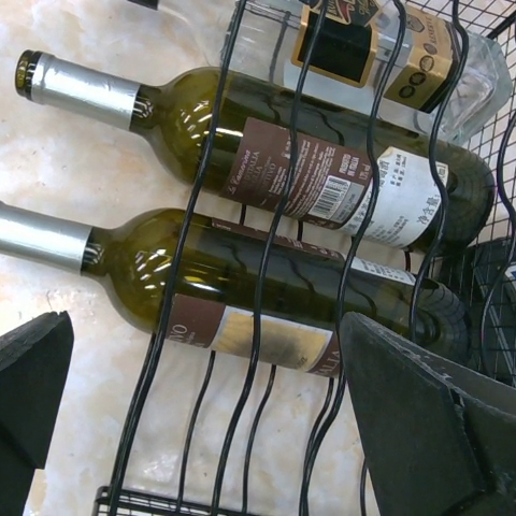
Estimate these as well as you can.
To bring the wine bottle seen at x=124, y=255 into the middle of the view after focusing on the brown label seen at x=332, y=167, should I tell the operator to pan left or right?

left

Cutting the photo along a vertical line between the brown label seen at x=332, y=167 and the wine bottle seen at x=124, y=255, which half, left or right, would the brown label seen at x=332, y=167 end up in?

right

Working up from the photo's lower edge, would the wine bottle seen at x=124, y=255 be met later than the labelled bottle seen at x=352, y=58?

no

